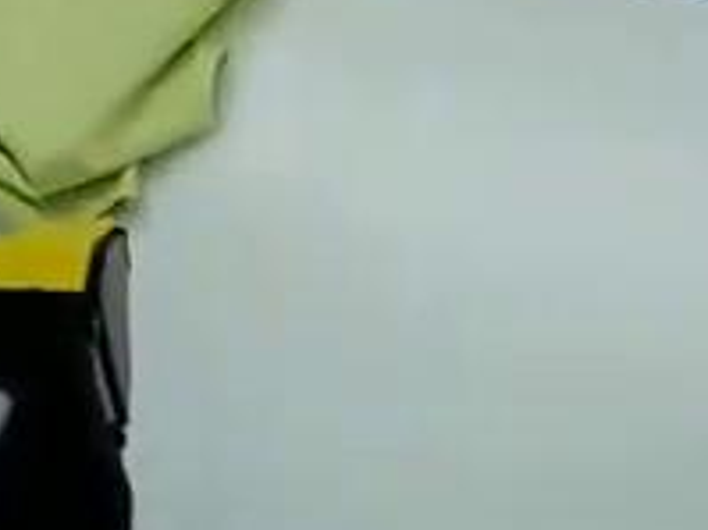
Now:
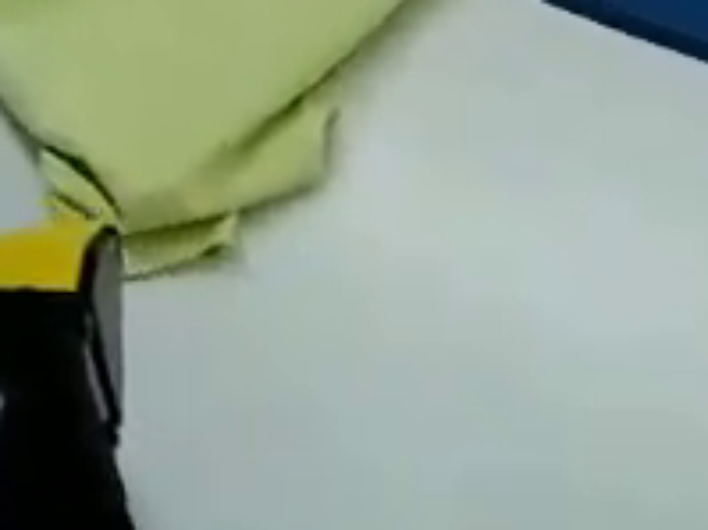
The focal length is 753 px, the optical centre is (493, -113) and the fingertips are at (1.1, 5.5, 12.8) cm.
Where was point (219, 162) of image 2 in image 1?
[116, 116]
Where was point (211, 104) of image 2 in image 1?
[107, 60]
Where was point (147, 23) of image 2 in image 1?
out of view
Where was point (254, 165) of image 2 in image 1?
[149, 114]
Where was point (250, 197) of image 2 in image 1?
[149, 147]
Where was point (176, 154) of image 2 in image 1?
[76, 114]
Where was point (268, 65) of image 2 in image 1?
[158, 15]
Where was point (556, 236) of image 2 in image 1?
[450, 157]
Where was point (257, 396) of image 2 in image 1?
[174, 347]
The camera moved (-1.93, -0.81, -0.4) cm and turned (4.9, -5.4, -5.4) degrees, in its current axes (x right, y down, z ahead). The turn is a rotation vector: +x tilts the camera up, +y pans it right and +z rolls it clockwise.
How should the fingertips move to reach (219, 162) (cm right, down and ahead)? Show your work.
In image 1: (116, 116)
Lens distortion: too large to triangulate
Depth: about 22.4 cm
Right of the camera: about -9.0 cm
Down from the camera: about 9.0 cm
From the fingertips = (right, down, depth) - fingertips = (-9.0, 9.0, 22.4) - (1.1, 5.5, 12.8) = (-10.1, 3.5, 9.6) cm
Between the fingers? no
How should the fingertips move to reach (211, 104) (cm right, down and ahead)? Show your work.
In image 1: (107, 60)
Lens distortion: too large to triangulate
Depth: about 24.7 cm
Right of the camera: about -10.0 cm
Down from the camera: about 7.7 cm
From the fingertips = (right, down, depth) - fingertips = (-10.0, 7.7, 24.7) - (1.1, 5.5, 12.8) = (-11.1, 2.2, 11.9) cm
Between the fingers? no
